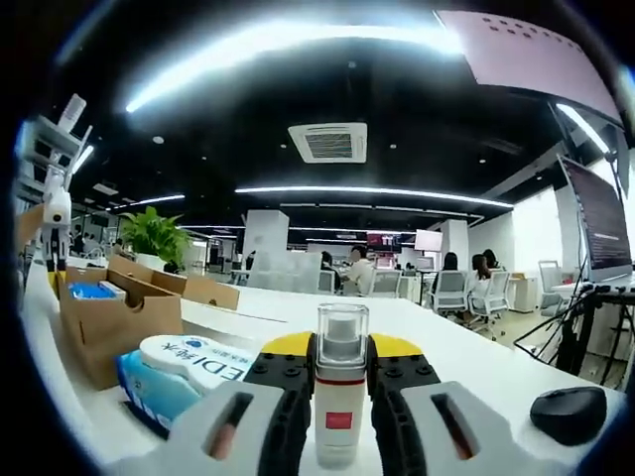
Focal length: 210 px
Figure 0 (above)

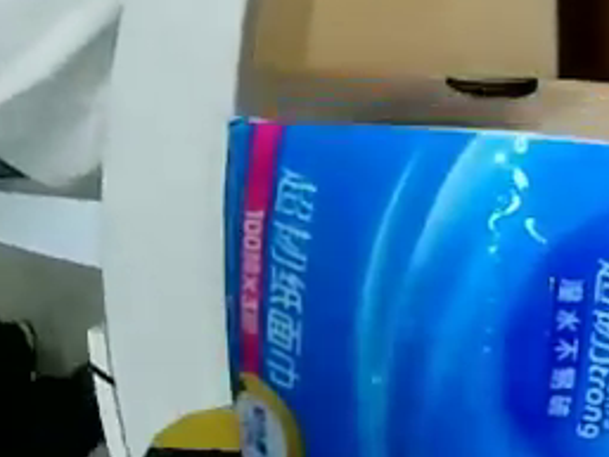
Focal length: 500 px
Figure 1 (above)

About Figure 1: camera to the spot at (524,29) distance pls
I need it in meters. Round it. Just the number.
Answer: 0.2
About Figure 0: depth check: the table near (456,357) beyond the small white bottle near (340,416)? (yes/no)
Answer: Yes.
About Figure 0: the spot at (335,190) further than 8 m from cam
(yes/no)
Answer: No.
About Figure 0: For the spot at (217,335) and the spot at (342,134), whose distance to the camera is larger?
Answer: spot at (342,134)
